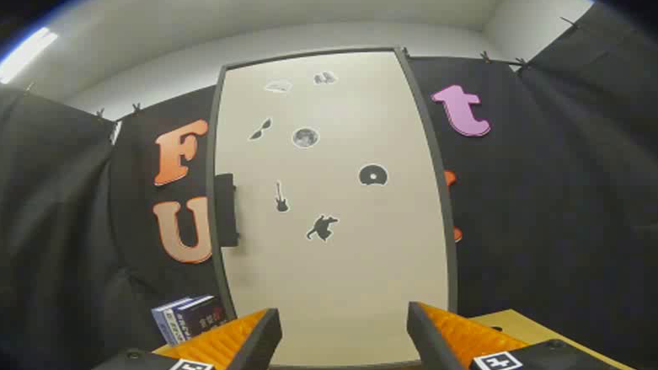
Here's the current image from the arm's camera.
1. Does this frame include the dark handle? Yes or no?
yes
2. the depth at the cabinet near (x=334, y=214)? Reply in plain English.
Maybe 0.447 meters.
3. What distance is the surface at (x=477, y=119) from the camera at? Reply in plain English.
The surface at (x=477, y=119) sits about 0.913 meters away.
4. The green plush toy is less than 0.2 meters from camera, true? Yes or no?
I can't find the green plush toy in this picture.
5. For the surface at (x=183, y=55) and the surface at (x=222, y=106), which is farther from the camera? Reply in plain English.
The surface at (x=183, y=55), I'd say.
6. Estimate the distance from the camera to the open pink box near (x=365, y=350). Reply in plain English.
No open pink box in view, so I can't say.
